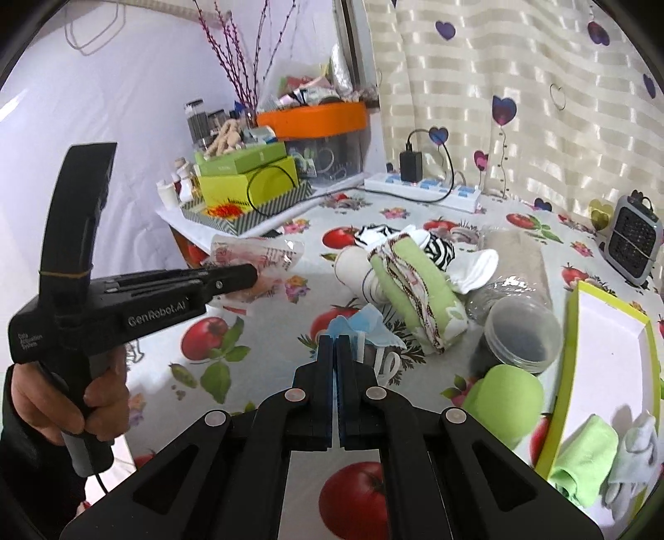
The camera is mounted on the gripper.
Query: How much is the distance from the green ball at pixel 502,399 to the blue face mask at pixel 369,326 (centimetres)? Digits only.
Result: 9.5
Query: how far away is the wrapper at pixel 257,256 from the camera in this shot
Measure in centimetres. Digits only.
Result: 20.2
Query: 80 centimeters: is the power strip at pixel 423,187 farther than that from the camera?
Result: no
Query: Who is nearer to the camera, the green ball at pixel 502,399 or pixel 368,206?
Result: green ball at pixel 502,399
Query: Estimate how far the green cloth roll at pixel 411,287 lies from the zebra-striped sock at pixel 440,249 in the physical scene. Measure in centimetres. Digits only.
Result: 11.2
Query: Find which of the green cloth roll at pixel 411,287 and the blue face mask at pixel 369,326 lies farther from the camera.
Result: green cloth roll
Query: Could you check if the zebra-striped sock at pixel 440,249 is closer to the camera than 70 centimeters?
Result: yes
